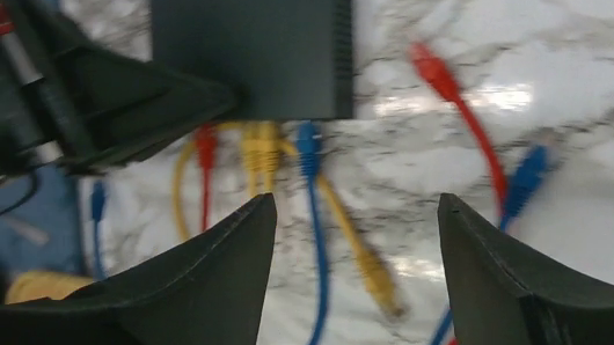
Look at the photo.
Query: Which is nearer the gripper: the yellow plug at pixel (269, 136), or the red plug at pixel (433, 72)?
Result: The red plug
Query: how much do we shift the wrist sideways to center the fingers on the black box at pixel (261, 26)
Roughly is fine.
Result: Left 0.06 meters
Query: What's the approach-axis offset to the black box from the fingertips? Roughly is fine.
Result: 0.15 meters
